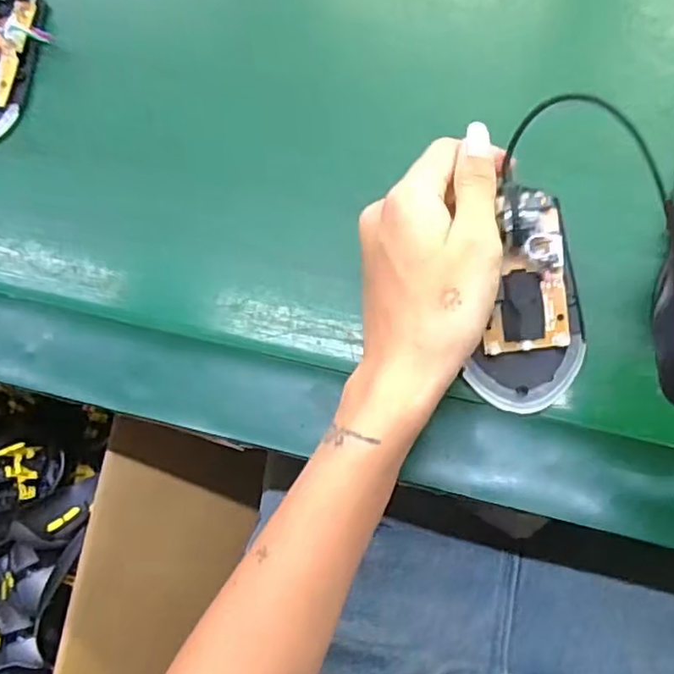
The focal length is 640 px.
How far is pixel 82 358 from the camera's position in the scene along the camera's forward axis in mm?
383

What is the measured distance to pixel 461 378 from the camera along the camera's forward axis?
1.105ft

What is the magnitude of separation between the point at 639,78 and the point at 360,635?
0.37 meters

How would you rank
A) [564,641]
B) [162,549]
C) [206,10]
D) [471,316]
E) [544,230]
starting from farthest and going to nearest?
[162,549] > [206,10] > [564,641] > [544,230] > [471,316]

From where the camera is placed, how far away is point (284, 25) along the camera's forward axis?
422 mm

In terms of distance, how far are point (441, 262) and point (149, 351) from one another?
18.5 cm

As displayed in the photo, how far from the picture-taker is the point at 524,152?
1.227ft

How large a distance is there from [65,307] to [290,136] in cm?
16.6

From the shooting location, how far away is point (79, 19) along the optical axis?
44.9 cm

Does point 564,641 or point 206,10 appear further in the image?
point 206,10

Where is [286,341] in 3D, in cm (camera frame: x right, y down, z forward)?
(-2.5, 0.6, 36.7)

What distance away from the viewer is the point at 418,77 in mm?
398

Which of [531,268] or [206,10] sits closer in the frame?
[531,268]

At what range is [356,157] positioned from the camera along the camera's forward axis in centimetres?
39.8

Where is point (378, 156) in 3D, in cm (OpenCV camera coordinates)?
(2.9, -10.3, 39.6)

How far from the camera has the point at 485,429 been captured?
0.33 meters

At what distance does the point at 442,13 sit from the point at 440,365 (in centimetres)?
23.6

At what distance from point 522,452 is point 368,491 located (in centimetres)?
8.9

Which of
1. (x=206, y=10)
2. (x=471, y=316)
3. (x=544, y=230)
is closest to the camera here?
(x=471, y=316)

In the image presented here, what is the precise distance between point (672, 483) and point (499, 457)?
8.5cm

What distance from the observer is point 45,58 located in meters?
0.44

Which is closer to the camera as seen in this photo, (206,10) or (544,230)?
(544,230)

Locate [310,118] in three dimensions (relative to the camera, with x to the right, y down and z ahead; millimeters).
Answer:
(-11, -127, 409)
